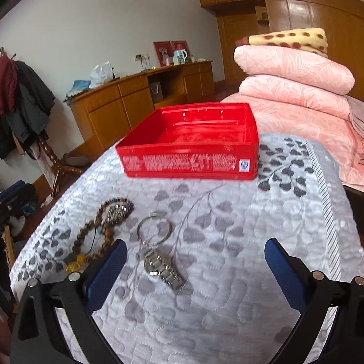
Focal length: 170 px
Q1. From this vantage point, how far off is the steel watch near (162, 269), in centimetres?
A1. 16.1 cm.

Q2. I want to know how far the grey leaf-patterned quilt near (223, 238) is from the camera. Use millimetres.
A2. 192 mm.

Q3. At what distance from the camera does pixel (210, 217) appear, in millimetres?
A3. 221 mm.

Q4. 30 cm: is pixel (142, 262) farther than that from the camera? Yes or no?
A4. No.

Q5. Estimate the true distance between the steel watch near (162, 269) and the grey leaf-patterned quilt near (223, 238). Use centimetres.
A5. 8.0 cm.

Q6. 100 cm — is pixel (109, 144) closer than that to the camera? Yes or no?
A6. No.

